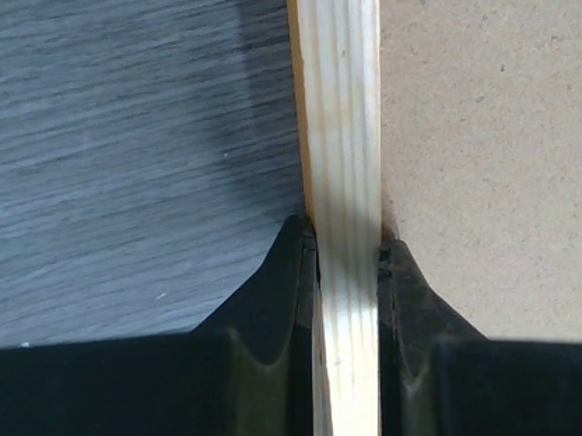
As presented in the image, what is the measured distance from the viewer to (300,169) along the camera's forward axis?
0.14 metres

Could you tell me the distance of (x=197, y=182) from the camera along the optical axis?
142 millimetres

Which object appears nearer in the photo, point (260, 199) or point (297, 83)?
point (297, 83)

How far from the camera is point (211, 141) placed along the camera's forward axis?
0.14 meters

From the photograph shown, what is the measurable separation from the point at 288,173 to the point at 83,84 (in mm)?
48

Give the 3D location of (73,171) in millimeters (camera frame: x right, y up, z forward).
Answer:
(-46, 10, 136)

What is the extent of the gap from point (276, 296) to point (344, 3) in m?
0.06

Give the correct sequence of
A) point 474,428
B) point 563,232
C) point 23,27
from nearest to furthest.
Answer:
1. point 474,428
2. point 23,27
3. point 563,232

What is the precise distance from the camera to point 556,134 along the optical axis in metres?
0.14

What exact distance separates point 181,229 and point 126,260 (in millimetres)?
16

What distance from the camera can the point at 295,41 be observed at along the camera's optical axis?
0.12m

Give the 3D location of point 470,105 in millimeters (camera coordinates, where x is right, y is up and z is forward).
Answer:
(42, 26, 136)

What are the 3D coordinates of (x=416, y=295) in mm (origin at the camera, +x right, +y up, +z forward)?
(21, -13, 101)

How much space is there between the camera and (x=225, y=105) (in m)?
0.13

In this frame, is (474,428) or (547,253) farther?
(547,253)

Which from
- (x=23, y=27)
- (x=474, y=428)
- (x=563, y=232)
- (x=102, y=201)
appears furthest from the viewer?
(x=563, y=232)

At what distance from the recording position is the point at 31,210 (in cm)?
14.1

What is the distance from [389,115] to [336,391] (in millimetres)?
81

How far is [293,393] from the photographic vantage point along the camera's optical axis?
65mm

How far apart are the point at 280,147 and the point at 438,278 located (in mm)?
65

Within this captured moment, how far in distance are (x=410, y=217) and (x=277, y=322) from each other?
2.94 inches

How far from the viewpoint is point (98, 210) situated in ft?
0.47

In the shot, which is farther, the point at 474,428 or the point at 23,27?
the point at 23,27
